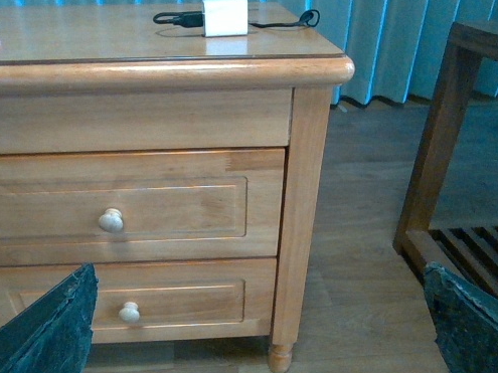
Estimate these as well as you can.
Give me the fingertip distance to the drawer at (16, 209). Use a full sentence.
Answer: Measured at the fingertips, my distance to the drawer at (16, 209) is 15.7 in.
Is the tool tip left of the knob at (111, 221)? Write 1 for yes and 0 for no.
Answer: 0
What's the remaining forward stroke to the knob at (111, 221)? Use a full sentence.
Answer: Only counting the approach direction, the knob at (111, 221) is forward of the fingertip plane by 10.4 in.
